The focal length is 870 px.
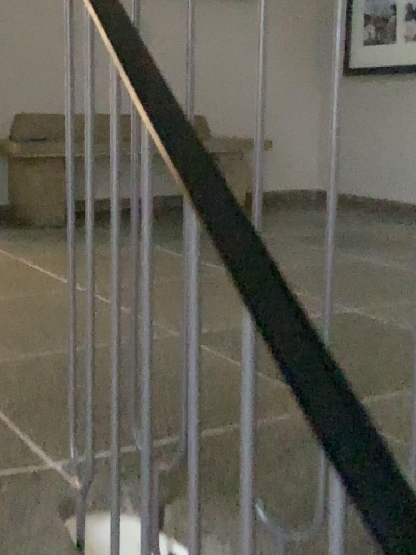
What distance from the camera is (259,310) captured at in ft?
2.45

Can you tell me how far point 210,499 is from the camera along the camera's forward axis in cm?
165

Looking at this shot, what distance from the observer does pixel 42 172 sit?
475 cm

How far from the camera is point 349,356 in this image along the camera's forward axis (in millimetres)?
2514

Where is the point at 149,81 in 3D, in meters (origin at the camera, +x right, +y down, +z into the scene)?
(-0.07, -0.23, 1.01)

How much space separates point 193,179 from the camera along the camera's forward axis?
90 cm

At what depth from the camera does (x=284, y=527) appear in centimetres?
151

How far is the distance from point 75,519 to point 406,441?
0.69m

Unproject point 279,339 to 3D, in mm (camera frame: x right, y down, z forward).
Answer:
(58, 50, 726)

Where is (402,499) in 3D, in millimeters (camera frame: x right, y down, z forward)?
(136, 155, 641)

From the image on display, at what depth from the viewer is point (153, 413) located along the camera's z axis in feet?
5.88

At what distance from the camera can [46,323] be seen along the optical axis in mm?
2666

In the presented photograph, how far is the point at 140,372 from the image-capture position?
1159 millimetres
